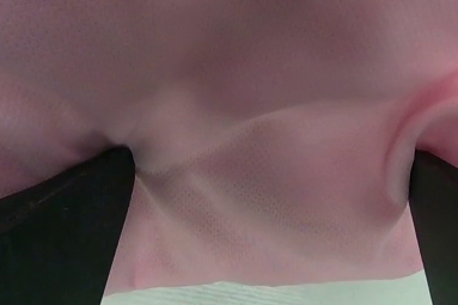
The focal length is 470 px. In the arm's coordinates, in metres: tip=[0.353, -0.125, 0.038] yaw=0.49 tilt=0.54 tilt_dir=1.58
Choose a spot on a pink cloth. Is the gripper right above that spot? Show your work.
Pink cloth: pixel (273, 2)
Spot straight below the gripper: (268, 159)
Error right in the picture ≈ -0.003 m
Error up in the picture ≈ 0.054 m
Picture right, in the arm's axes = (cos(yaw), sin(yaw)) = (cos(0.49), sin(0.49)) = (0.882, 0.471)
Picture up, in the arm's axes = (-sin(yaw), cos(yaw)) = (-0.471, 0.882)
Move = error right × picture right + error up × picture up = -0.003 × (0.882, 0.471) + 0.054 × (-0.471, 0.882) = (-0.028, 0.046) m
Target = tip + move = (0.353, -0.125) + (-0.028, 0.046) = (0.325, -0.079) m
Length of the move = √((-0.028)² + 0.046²) = 0.054 m
Lined up (within 0.02 m)? 0.054 ≥ 0.02, so no
